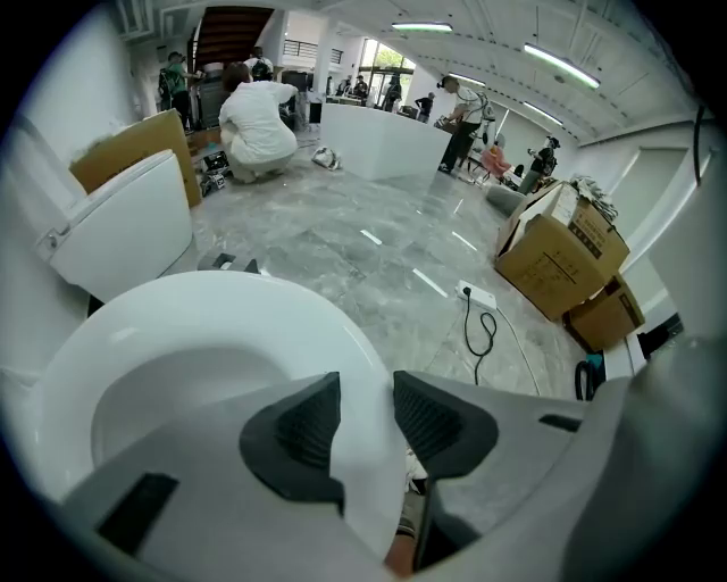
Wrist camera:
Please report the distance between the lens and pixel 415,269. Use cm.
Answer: The depth is 82.2 centimeters.
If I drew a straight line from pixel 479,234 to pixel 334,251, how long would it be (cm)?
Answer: Roughly 118.8 centimeters in a straight line.
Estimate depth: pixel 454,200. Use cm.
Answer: Pixel 454,200 sits about 156.2 centimeters away.
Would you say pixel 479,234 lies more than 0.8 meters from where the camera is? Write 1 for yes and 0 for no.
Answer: 1
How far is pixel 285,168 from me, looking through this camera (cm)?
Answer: I'd say 131.8 centimeters.
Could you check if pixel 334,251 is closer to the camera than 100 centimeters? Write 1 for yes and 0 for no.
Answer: 1
